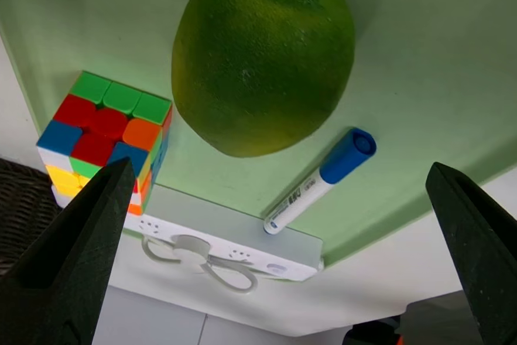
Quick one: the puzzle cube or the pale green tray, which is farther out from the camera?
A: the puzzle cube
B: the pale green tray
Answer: A: the puzzle cube
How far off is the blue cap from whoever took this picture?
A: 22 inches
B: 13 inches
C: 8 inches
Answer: C: 8 inches
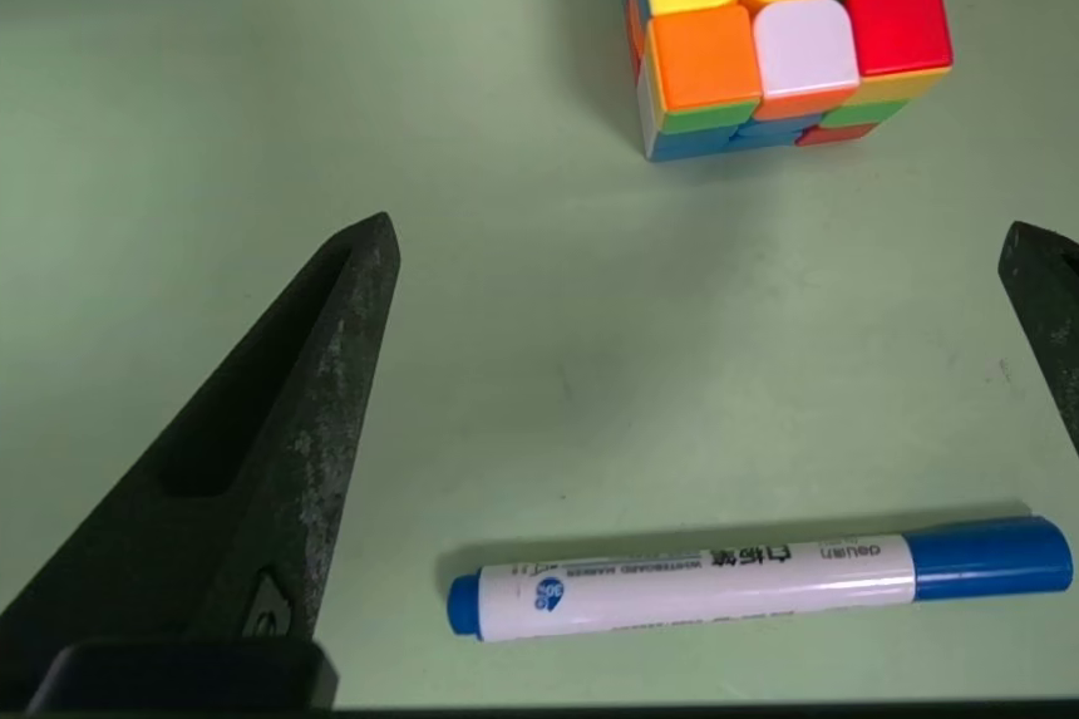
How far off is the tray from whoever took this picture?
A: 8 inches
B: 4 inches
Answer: A: 8 inches
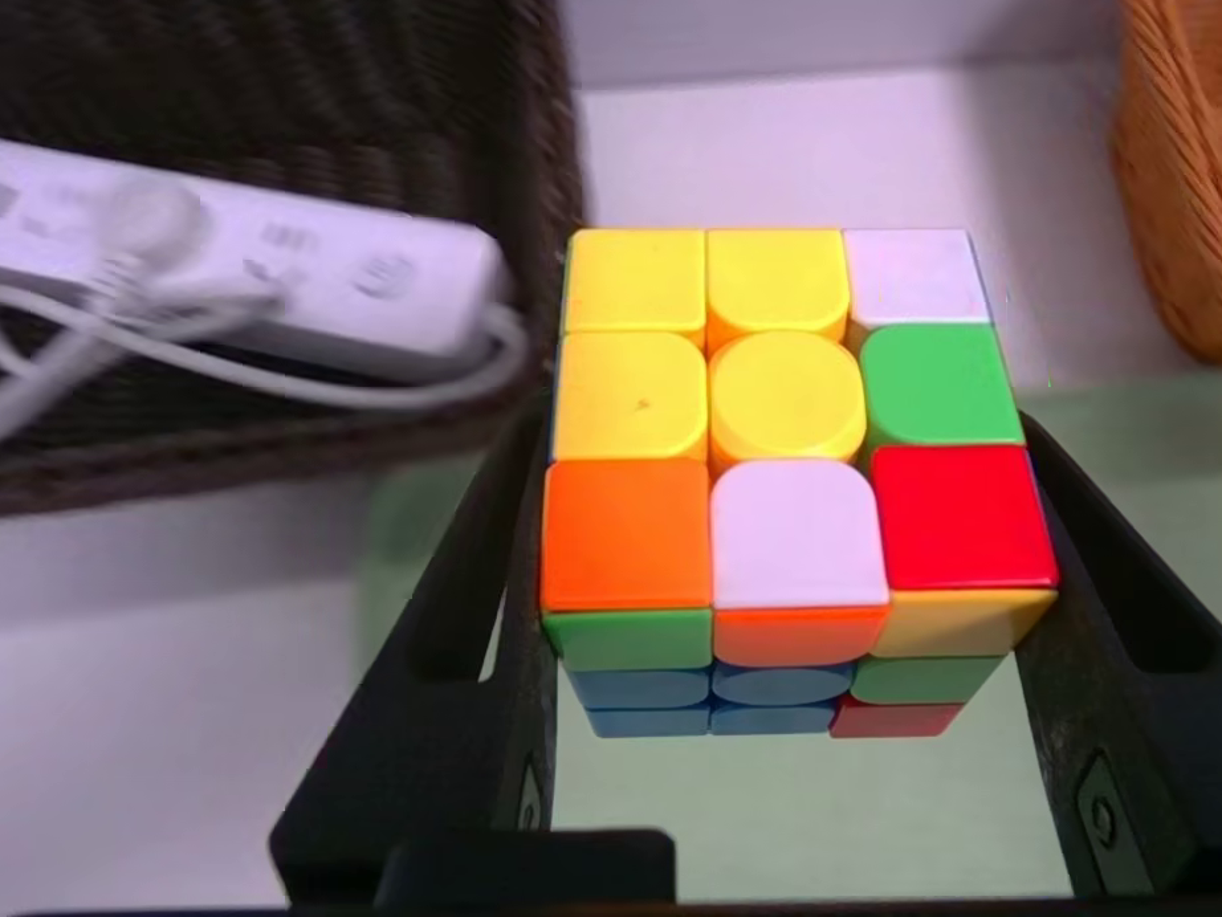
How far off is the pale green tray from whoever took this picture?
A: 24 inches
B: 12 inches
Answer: B: 12 inches
